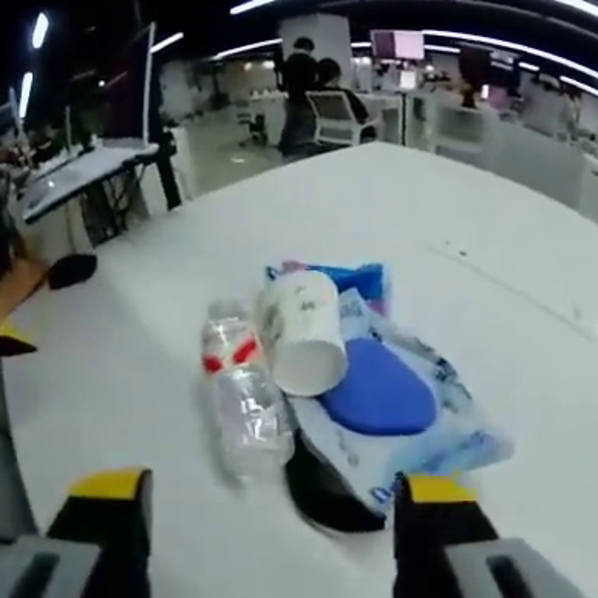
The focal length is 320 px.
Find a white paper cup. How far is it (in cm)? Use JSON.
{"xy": [302, 331], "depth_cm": 21.3}
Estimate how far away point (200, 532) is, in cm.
19.6
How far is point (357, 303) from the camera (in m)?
0.31
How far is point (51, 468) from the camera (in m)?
0.23
